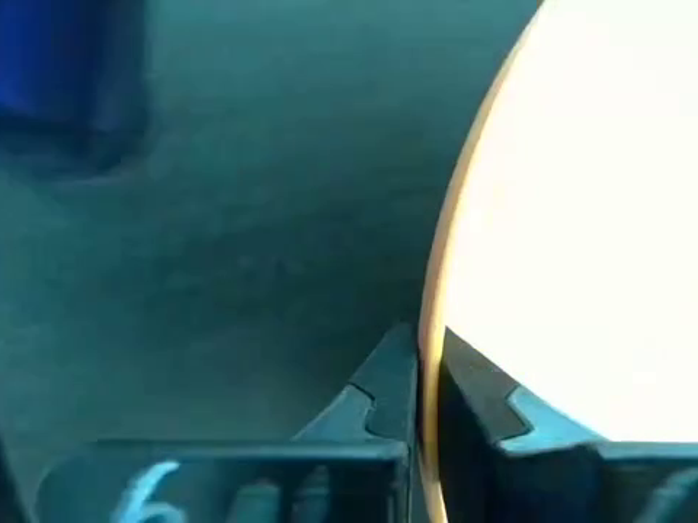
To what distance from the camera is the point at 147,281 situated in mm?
167

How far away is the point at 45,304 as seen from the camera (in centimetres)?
15.8

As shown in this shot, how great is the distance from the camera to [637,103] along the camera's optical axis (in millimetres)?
115

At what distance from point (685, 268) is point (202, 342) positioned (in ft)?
0.518

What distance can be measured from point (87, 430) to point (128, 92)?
4.52 inches

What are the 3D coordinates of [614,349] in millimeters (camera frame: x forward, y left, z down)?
(123, -72, 24)

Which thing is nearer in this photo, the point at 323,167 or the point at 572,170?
the point at 572,170

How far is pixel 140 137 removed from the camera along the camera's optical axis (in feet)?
0.542

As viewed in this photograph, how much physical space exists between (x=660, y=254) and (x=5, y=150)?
0.651 feet

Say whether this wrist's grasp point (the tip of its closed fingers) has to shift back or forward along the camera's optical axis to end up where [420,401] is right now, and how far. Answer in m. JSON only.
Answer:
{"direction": "back", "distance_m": 0.025}

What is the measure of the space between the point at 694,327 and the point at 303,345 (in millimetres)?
131

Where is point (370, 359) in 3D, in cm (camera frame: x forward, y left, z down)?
(8.5, -0.4, 1.8)

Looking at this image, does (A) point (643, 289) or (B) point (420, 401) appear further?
(A) point (643, 289)

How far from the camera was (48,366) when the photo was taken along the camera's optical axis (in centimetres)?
15.9

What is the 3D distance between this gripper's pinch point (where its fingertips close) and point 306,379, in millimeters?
88

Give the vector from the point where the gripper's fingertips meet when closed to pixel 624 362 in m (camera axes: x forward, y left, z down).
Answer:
(0.015, -0.058, 0.008)

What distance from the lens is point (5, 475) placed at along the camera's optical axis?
154 mm

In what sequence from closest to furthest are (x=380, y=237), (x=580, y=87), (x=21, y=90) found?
(x=580, y=87) < (x=21, y=90) < (x=380, y=237)

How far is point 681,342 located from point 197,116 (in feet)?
0.565

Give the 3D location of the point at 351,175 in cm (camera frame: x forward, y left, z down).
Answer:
(19.0, -0.1, -3.5)

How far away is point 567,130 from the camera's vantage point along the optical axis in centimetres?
11.0

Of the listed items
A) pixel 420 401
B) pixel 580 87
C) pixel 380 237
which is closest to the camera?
pixel 420 401

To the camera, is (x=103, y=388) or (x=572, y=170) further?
(x=103, y=388)

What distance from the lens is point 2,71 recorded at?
152 millimetres

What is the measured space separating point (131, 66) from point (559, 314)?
156 mm

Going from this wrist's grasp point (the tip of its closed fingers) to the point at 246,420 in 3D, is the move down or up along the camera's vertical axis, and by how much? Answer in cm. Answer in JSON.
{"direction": "down", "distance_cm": 4.0}

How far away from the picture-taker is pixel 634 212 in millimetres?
120
